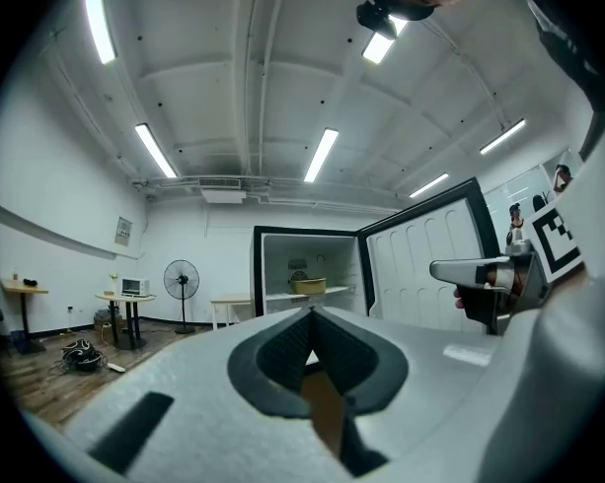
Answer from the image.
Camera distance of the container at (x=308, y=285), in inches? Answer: 19.6 in
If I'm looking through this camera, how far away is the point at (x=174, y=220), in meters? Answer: 3.009 m
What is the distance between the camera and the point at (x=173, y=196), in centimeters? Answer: 302.4 cm
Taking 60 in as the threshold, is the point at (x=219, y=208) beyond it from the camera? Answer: yes
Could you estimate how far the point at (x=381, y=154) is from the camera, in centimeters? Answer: 305.1 cm
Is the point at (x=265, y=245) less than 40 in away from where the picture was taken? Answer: yes
